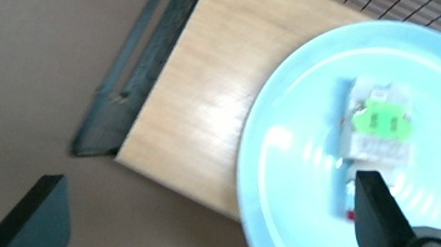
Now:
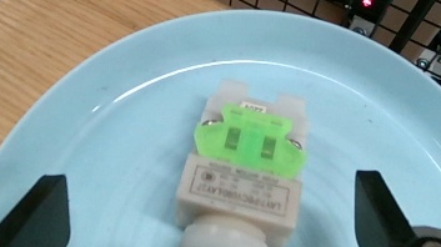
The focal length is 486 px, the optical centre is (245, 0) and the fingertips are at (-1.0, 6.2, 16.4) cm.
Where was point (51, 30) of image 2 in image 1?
[233, 37]
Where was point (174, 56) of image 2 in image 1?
[319, 52]
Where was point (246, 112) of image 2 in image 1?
[379, 102]
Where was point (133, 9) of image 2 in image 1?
[280, 14]
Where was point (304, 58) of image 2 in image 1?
[400, 44]
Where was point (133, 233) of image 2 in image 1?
[321, 162]
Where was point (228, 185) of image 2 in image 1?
[375, 148]
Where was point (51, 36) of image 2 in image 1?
[234, 42]
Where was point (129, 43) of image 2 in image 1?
[296, 54]
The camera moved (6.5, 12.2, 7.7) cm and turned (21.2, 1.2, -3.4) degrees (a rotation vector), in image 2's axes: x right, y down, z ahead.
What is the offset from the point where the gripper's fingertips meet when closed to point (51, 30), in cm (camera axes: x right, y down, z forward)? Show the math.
Same point in image 1: (233, 37)
Lens distortion: small
Corrected for the turn = (233, 37) rotated by (-21.2, -1.2, 3.4) degrees = (213, 231)
Parallax in y = 231 − 30 = 201 px
Pixels from centre = 231 − 0 = 231 px
Depth = (focal length × move down − pixels from centre × move ahead) ÷ parallax = (486 × 12.2 − 231 × 7.7) ÷ 201 = (5929.2 − 1778.7) ÷ 201 = 4150.5 ÷ 201 = 20.6 cm
Right of the camera = (x − centre x) × depth ÷ focal length = (51 − 245) × 20.6 ÷ 486 = -8.2 cm
Down from the camera = (y − centre y) × depth ÷ focal length = (30 − 0) × 20.6 ÷ 486 = 1.3 cm
Offset = (right, down, depth) − fingertips = (-8.2, 1.3, 20.6) − (-1.0, 6.2, 16.4) = (-7.2, -4.9, 4.2) cm
Between the fingers? no
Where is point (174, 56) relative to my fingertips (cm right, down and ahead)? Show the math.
Same point in image 1: (319, 52)
Lens distortion: small
Corrected for the turn = (319, 52) rotated by (-21.2, -1.2, 3.4) degrees = (307, 255)
Parallax in y = 255 − 56 = 199 px
Pixels from centre = 255 − 0 = 255 px
Depth = (focal length × move down − pixels from centre × move ahead) ÷ parallax = (486 × 12.2 − 255 × 7.7) ÷ 199 = (5929.2 − 1963.5) ÷ 199 = 3965.7 ÷ 199 = 19.9 cm
Right of the camera = (x − centre x) × depth ÷ focal length = (174 − 245) × 19.9 ÷ 486 = -2.9 cm
Down from the camera = (y − centre y) × depth ÷ focal length = (56 − 0) × 19.9 ÷ 486 = 2.3 cm
Offset = (right, down, depth) − fingertips = (-2.9, 2.3, 19.9) − (-1.0, 6.2, 16.4) = (-1.9, -3.9, 3.5) cm
Between the fingers? no
